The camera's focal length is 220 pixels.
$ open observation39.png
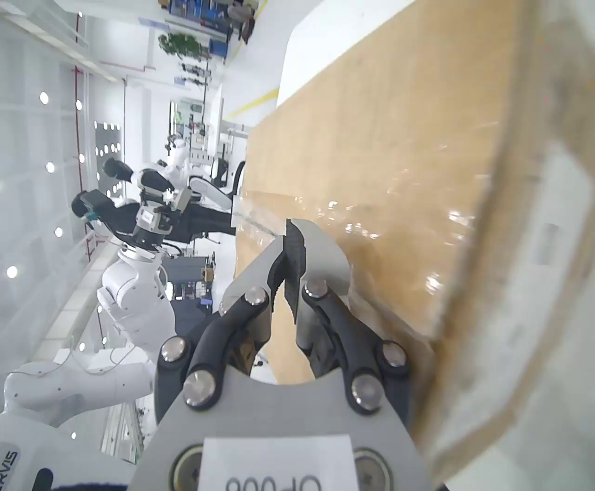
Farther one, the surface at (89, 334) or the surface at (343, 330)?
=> surface at (89, 334)
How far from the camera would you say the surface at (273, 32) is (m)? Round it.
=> 2.6
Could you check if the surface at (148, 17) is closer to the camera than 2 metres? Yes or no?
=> no
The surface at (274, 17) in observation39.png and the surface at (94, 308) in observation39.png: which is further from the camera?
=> surface at (94, 308) in observation39.png
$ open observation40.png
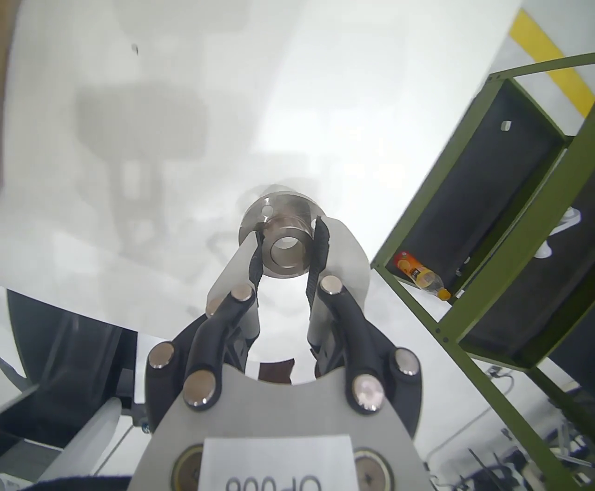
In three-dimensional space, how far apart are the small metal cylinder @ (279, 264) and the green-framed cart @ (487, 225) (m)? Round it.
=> 0.9
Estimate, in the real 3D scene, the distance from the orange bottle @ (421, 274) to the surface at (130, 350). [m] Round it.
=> 0.9
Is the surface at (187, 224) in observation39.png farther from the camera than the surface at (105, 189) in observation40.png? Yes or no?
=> yes
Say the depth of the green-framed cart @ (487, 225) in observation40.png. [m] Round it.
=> 0.7
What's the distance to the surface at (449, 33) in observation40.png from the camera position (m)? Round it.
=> 0.1
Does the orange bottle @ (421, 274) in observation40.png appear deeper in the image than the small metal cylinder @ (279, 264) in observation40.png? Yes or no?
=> yes
